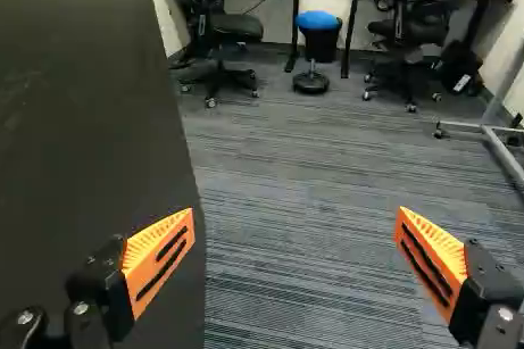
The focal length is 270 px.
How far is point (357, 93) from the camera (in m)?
2.38
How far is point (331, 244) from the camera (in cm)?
118.3
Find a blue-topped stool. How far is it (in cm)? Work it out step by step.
Location: (318, 27)
Opposite edges: (316, 94), (319, 11)
Apparent size = √((319 - 316)² + (94 - 11)²) = 83 px
Physical size ≈ 63.0 cm
Depth = focal length × physical size / apparent size = 270 × 63.0 / 83 = 204.9 cm
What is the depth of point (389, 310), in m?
0.97
